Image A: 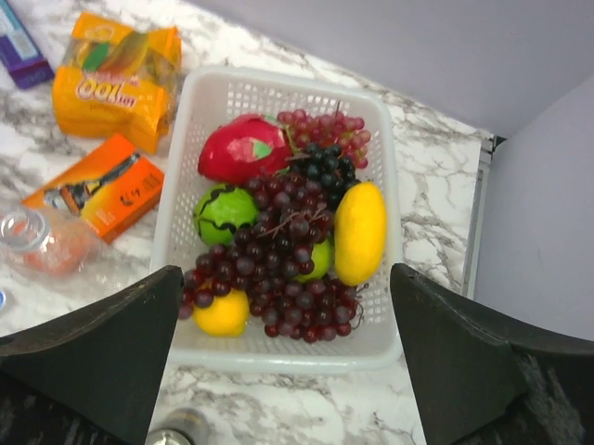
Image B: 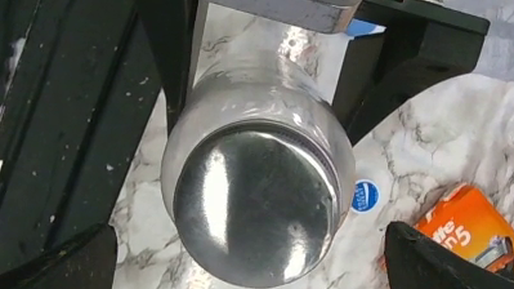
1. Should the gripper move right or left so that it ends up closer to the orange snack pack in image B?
right
